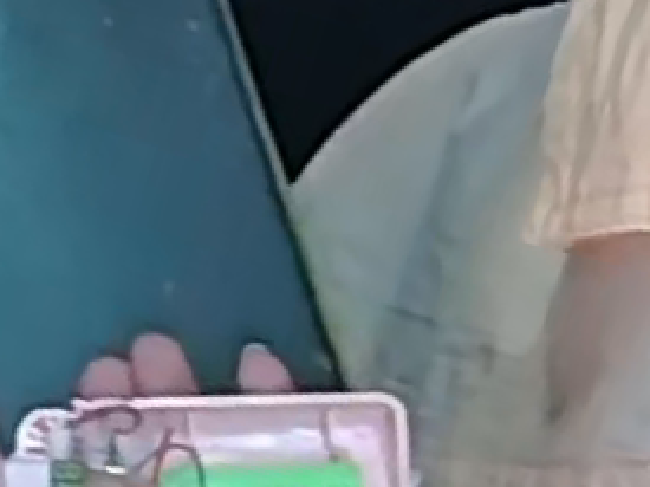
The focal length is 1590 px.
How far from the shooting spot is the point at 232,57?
0.443m

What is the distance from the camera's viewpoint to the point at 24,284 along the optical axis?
1.378 ft

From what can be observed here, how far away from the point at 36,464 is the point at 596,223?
155 millimetres

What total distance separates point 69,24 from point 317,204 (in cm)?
18.5

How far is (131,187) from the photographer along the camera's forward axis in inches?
16.92

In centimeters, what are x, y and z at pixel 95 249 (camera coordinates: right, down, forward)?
(-6.2, 0.2, 42.5)

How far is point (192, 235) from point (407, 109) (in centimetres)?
19.0

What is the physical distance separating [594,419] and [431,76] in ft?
0.959

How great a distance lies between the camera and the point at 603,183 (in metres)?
0.301

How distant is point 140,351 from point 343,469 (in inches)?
2.31

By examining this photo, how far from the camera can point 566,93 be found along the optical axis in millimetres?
332

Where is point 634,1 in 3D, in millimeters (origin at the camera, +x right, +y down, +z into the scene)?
(58, -46, 310)

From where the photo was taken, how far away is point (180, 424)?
15.18 inches

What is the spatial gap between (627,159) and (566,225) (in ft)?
0.063

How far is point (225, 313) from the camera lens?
1.392ft

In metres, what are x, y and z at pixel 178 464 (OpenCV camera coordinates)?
(-0.036, 0.054, 0.386)

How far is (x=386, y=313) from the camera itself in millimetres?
562

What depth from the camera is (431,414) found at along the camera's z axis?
0.469 m
